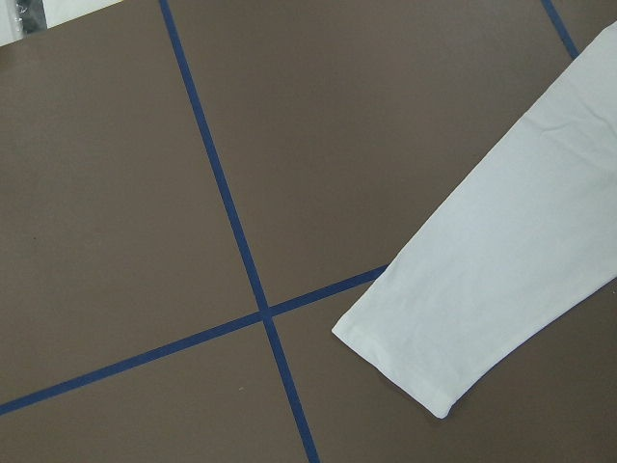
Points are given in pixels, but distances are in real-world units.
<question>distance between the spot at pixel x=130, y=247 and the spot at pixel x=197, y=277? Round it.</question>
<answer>8 cm.</answer>
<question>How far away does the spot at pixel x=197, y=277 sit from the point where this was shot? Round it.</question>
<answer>46 cm.</answer>
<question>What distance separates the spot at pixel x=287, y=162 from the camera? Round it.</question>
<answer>48 cm.</answer>
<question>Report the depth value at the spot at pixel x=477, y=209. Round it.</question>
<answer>45 cm.</answer>
